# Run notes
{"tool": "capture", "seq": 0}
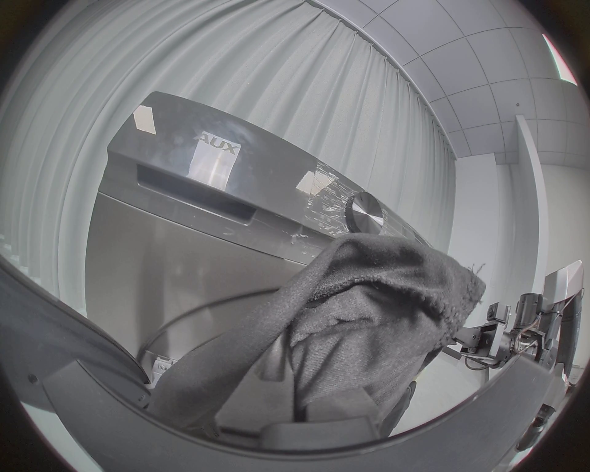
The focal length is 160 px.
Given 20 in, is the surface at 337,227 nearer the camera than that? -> yes
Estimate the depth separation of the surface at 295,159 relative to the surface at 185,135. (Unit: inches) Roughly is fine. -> 2
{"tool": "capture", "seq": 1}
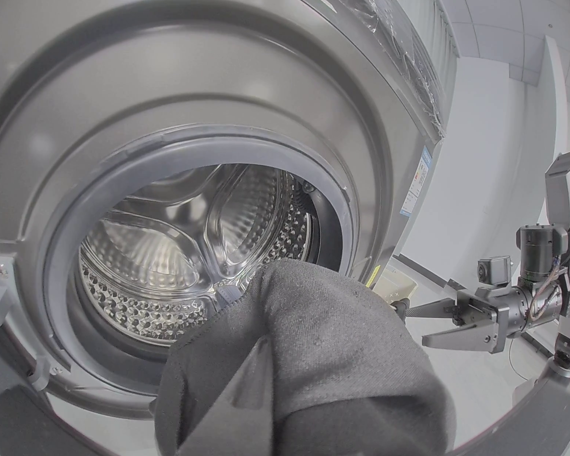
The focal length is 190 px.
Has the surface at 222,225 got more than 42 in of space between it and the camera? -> no
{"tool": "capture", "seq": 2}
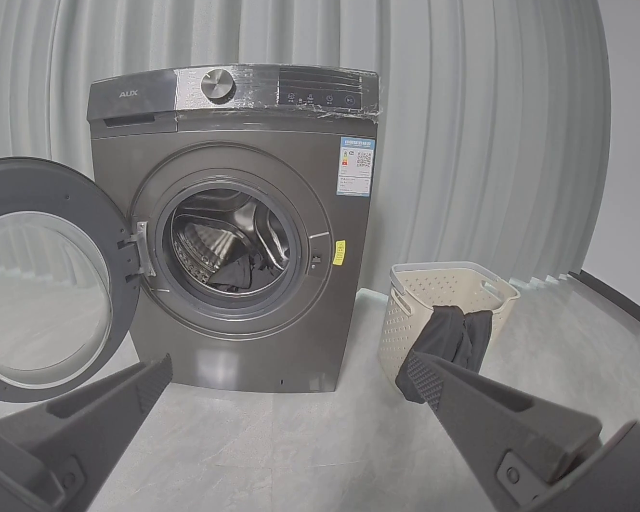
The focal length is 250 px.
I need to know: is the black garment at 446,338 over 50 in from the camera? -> no
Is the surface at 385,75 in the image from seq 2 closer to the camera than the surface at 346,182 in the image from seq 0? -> no
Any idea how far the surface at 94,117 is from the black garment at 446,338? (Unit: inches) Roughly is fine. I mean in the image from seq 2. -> 36
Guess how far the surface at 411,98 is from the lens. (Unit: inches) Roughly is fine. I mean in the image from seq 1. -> 7
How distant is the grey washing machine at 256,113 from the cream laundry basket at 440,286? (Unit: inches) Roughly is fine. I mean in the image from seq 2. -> 32
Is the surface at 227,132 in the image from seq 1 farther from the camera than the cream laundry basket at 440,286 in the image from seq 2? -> no
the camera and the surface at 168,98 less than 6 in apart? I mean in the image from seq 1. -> yes
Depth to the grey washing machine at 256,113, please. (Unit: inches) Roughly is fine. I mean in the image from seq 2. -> 15
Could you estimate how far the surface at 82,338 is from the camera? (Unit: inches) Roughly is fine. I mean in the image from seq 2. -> 14
